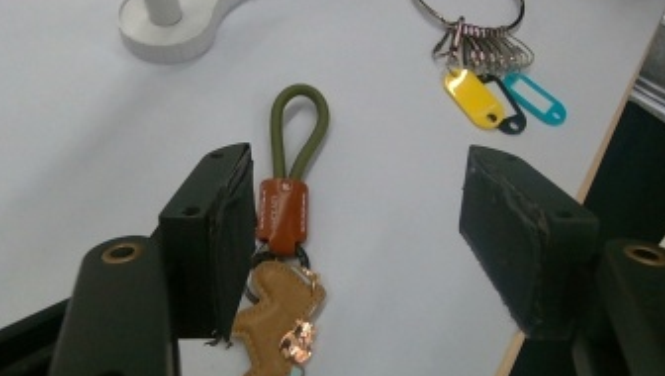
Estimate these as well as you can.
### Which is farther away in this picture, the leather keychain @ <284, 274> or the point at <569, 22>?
point at <569, 22>

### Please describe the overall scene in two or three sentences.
Two black gripper jaws are positioned above a pale, flat surface, with a keychain consisting of a green cord loop, a reddish-brown leather piece and a tan leather figure lying between and below them. Towards the upper right is a metal ring holding several small clasps and yellow, black and blue tags. A pale object with a rounded base is partly visible at the upper left.

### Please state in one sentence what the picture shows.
The picture shows a black two-jawed gripper over a light-coloured surface on which a keychain with a cord loop and a ring of colourful tags are lying.

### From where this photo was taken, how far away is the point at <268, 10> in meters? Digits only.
0.297

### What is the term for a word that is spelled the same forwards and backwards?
A palindrome

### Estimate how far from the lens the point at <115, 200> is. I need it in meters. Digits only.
0.224

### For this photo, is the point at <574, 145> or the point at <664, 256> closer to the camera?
point at <664, 256>

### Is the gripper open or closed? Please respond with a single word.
Open

